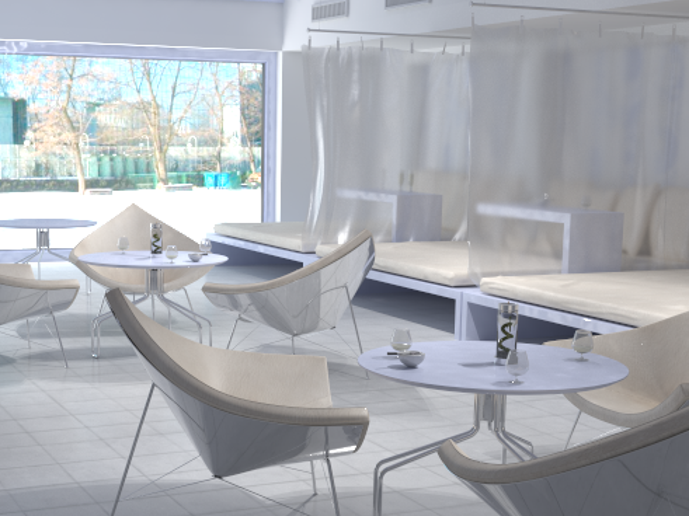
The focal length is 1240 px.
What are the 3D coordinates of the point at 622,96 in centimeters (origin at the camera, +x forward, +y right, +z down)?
(788, 171, -100)

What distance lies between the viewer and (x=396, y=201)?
9716 millimetres

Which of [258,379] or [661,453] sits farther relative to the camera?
[258,379]

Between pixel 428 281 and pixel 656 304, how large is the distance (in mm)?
1981

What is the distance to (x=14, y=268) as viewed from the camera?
22.8 ft

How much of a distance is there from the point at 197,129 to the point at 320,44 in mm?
2761

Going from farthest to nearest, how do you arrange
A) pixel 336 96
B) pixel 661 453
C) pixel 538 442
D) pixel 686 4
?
pixel 336 96
pixel 686 4
pixel 538 442
pixel 661 453

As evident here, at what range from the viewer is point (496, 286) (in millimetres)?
7216

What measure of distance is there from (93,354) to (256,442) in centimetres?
343

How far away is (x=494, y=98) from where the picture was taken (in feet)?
24.4

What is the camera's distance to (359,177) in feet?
31.4

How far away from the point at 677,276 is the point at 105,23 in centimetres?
612

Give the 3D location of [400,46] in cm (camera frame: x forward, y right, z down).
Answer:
(1149, 50, -191)

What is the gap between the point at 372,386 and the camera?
610 cm

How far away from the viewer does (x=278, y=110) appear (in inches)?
487

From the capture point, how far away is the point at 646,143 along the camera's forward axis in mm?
7998

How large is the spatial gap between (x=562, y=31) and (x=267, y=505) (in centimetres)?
443

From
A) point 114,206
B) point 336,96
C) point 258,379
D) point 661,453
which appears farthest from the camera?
point 114,206

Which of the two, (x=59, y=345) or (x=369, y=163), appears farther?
(x=369, y=163)

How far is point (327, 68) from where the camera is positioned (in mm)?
9355

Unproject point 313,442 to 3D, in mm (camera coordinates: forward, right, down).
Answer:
(3503, -88, 523)

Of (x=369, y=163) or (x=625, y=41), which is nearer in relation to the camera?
(x=625, y=41)

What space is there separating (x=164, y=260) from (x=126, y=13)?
5.39 meters
